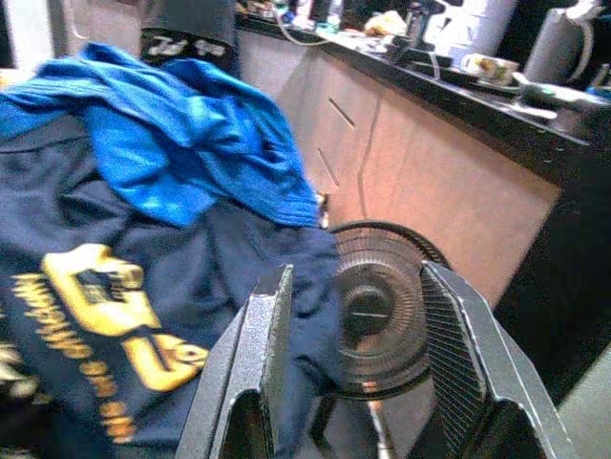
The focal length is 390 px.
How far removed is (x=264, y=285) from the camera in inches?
3.59

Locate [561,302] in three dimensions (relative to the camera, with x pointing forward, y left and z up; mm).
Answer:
(457, -300, -87)

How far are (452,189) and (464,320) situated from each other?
0.73 metres

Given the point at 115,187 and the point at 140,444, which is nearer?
the point at 140,444

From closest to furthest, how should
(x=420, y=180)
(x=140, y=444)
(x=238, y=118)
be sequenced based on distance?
(x=140, y=444) < (x=238, y=118) < (x=420, y=180)

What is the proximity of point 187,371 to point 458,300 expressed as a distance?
0.18 metres

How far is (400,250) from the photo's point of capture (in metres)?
0.67

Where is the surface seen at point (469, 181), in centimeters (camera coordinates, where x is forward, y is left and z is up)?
(71.2, -29.5, 8.9)

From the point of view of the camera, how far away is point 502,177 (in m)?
0.63

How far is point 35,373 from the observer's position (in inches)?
8.07

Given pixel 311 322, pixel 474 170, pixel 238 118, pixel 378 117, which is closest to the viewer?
pixel 311 322

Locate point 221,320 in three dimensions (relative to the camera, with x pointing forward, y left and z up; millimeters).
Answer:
(261, 59, -61)

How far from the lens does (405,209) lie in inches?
35.82

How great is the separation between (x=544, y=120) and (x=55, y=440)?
0.66 m

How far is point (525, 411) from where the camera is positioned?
63 mm

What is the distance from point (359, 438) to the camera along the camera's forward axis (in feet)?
2.96

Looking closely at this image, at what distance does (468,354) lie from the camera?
0.07 metres

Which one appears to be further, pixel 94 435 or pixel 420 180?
pixel 420 180

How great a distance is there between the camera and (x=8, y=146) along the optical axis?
27.7 centimetres

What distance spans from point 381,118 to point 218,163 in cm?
80.9

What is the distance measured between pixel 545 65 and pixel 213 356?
3.999 feet

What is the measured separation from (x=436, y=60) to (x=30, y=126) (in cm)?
102.0
